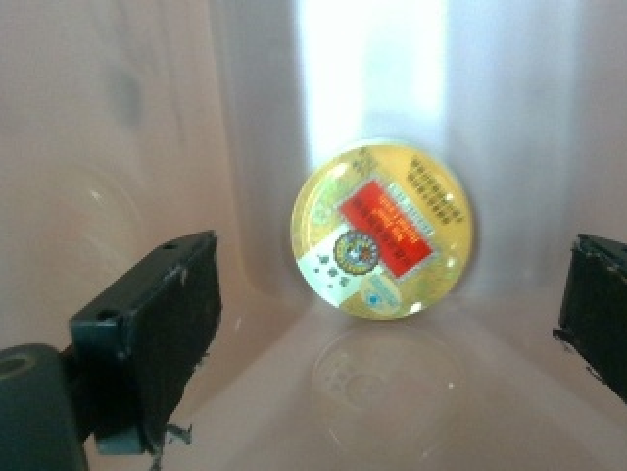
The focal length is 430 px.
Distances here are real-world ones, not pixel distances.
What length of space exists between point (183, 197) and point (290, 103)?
61 mm

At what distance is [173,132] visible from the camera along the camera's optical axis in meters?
0.18

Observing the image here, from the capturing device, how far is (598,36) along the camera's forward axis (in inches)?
5.90

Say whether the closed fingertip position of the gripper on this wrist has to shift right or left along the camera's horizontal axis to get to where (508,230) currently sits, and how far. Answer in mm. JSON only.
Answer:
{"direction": "right", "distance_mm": 65}

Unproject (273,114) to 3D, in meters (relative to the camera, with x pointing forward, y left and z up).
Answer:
(0.180, 0.016, 0.051)

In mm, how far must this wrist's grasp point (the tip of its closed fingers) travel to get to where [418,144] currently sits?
80

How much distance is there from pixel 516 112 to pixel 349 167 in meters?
0.07

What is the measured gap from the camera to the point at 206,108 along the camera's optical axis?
182 mm

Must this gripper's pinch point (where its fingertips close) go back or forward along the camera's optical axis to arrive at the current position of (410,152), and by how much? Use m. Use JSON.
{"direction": "forward", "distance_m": 0.046}

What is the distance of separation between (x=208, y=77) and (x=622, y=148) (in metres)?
0.17

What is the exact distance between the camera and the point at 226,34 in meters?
0.17

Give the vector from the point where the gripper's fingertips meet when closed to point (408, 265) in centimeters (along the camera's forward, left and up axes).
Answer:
(5.5, -2.0, -0.6)

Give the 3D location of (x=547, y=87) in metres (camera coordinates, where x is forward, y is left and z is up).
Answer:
(0.158, -0.091, 0.058)

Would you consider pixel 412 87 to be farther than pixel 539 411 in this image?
No

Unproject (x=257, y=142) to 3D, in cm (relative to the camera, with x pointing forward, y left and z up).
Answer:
(18.5, 2.3, 4.0)

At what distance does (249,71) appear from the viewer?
177mm

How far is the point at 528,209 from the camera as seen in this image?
17.2 cm

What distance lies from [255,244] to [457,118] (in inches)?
4.06

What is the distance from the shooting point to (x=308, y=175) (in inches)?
7.28

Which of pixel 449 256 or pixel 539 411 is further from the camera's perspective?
pixel 539 411

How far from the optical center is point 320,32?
16.8 cm

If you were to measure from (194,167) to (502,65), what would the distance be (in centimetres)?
13.2

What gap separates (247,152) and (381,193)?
63 mm

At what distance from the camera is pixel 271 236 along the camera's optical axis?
7.71 inches
